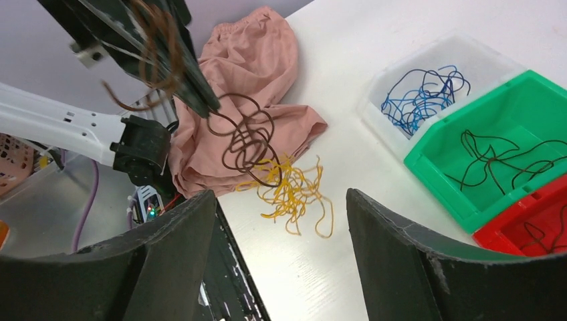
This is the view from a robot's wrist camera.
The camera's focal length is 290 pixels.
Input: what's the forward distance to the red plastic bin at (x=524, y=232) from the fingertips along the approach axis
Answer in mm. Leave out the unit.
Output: 63
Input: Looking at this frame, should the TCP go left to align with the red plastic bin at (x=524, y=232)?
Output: no
